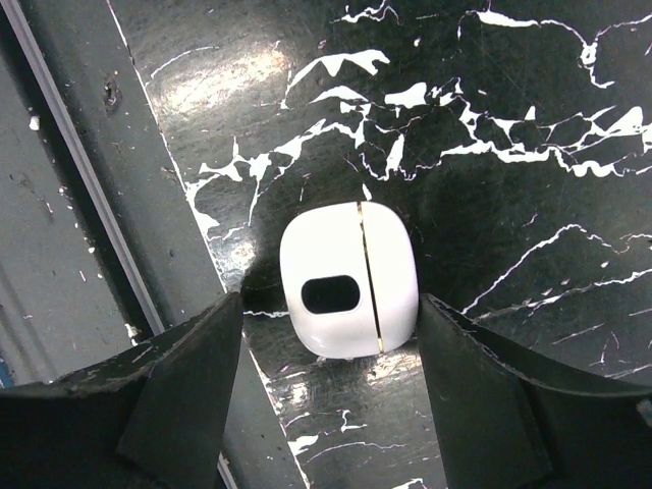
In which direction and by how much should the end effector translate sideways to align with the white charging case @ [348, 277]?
right: 0.8 cm
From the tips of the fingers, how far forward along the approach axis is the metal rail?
3.9 cm
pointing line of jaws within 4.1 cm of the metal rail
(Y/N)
N
